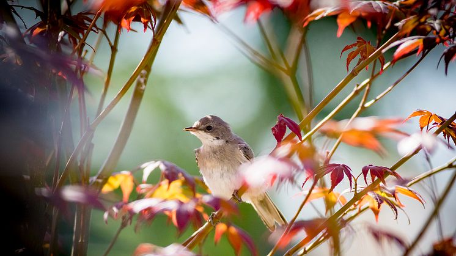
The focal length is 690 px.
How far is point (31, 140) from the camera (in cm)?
43.9
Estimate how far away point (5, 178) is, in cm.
43.6
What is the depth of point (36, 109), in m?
0.443
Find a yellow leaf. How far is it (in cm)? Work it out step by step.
Position in the image: (173, 191)
Opposite edges: (154, 190), (192, 193)
Size in the image = √((192 - 154)² + (193 - 190)²) = 38 px
True size ≈ 3.1 cm
Depth = focal length × true size / size in the image = 690 × 3.1 / 38 = 56.3 cm
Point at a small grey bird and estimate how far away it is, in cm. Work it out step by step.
Position in the image: (228, 164)
Opposite edges: (197, 121), (273, 229)
Size in the image = √((273 - 197)² + (229 - 121)²) = 132 px
True size ≈ 13.2 cm
Depth = focal length × true size / size in the image = 690 × 13.2 / 132 = 69.0 cm
